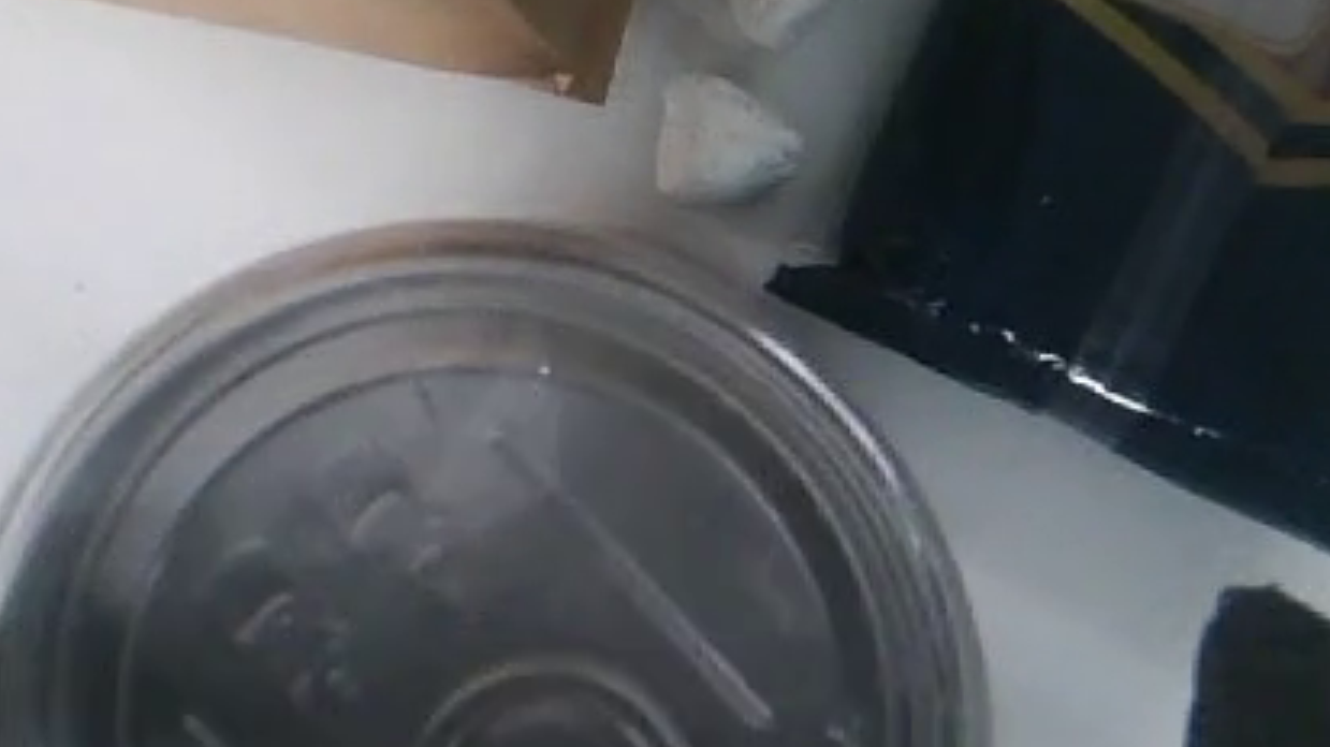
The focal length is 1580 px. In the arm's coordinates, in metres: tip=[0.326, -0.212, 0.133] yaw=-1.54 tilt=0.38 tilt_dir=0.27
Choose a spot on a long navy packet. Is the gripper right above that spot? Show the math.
Long navy packet: at (1177, 226)
Going straight down, the gripper lands at: (582, 705)
Error right in the image: about 0.068 m
Error up in the image: about 0.040 m
Image right, in the arm's axes = (cos(yaw), sin(yaw)) = (cos(-1.54), sin(-1.54)) = (0.031, -1.000)
Image up, in the arm's axes = (-sin(yaw), cos(yaw)) = (1.000, 0.031)
Move = error right * image right + error up * image up = 0.068 * (0.031, -1.000) + 0.040 * (1.000, 0.031) = (0.042, -0.067) m
New position = tip + move = (0.326, -0.212) + (0.042, -0.067) = (0.368, -0.279) m
Length of the move = sqrt(0.042^2 + (-0.067)^2) = 0.079 m
Lined up (within 0.02 m)? 0.079 >= 0.02, so no
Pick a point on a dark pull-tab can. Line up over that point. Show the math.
Dark pull-tab can: at (465, 709)
Going straight down, the gripper lands at: (582, 705)
Error right in the image: about -0.009 m
Error up in the image: about 0.000 m
Image right, in the arm's axes = (cos(yaw), sin(yaw)) = (cos(-1.54), sin(-1.54)) = (0.031, -1.000)
Image up, in the arm's axes = (-sin(yaw), cos(yaw)) = (1.000, 0.031)
Move = error right * image right + error up * image up = -0.009 * (0.031, -1.000) + 0.000 * (1.000, 0.031) = (0.000, 0.009) m
New position = tip + move = (0.326, -0.212) + (0.000, 0.009) = (0.326, -0.203) m
Length of the move = sqrt(0.000^2 + 0.009^2) = 0.009 m
Lined up to begin with (within 0.02 m)? 0.009 < 0.02, so yes
